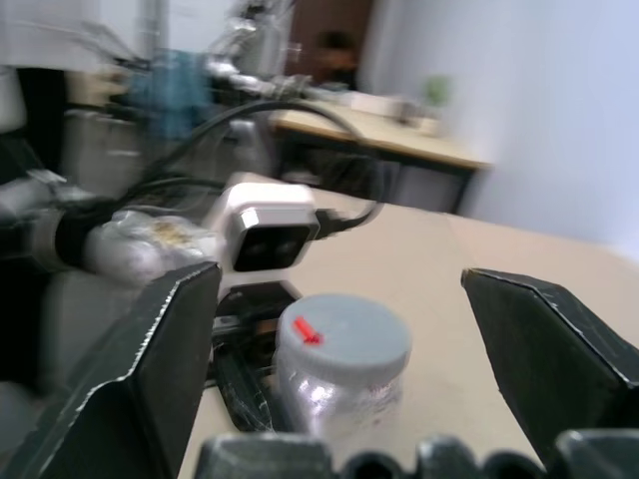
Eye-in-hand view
the spot at (56, 257) depth (from camera) - 0.311m.
the spot at (546, 449) z distance from camera - 0.071m.
lens-to-spot at (584, 413) distance - 0.062m.
depth to the spot at (231, 292) - 0.217m.
